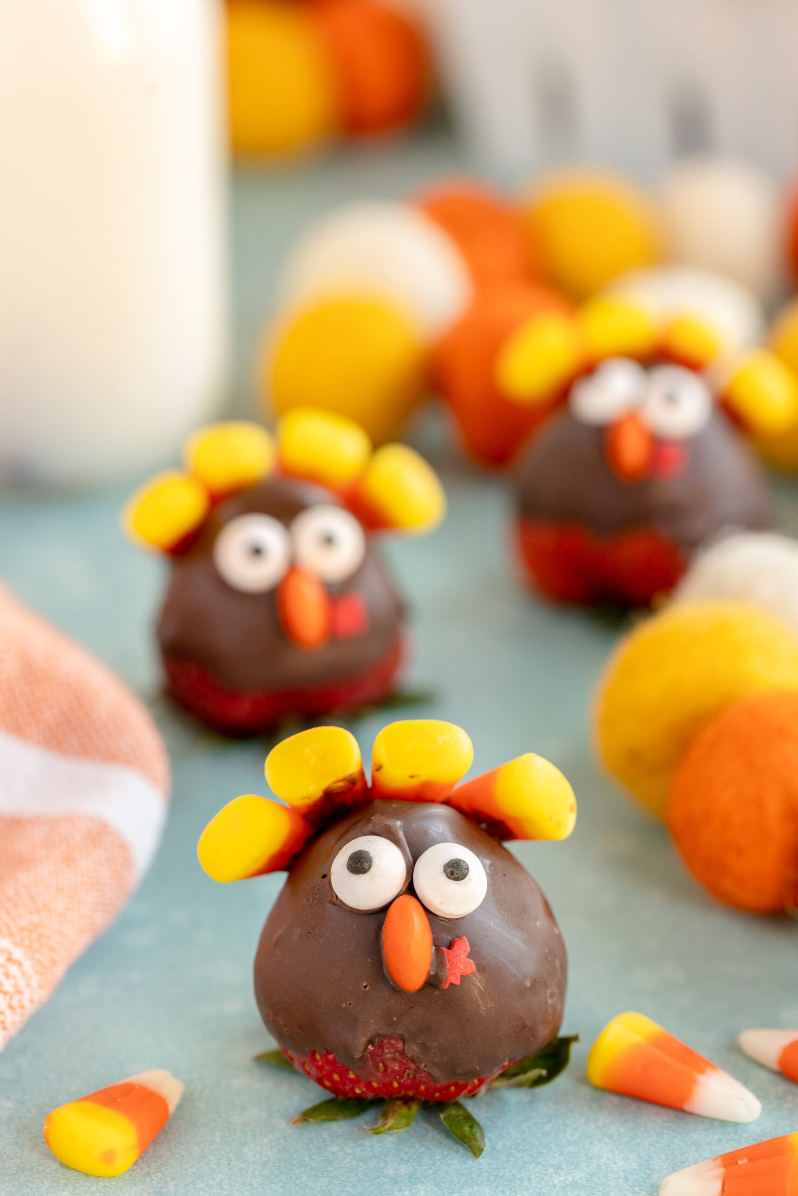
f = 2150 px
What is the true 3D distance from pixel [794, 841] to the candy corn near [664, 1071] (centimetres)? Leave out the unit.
3.8
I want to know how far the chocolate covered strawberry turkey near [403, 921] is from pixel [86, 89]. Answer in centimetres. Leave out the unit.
19.4
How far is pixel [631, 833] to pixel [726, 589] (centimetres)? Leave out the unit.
4.0
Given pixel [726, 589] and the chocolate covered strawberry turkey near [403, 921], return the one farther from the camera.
pixel [726, 589]
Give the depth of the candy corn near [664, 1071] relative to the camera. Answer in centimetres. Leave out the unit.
25.8
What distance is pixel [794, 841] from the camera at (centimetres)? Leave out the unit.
28.0
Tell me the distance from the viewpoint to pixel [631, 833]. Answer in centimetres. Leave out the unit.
31.4
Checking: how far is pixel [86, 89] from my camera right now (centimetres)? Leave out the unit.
38.0
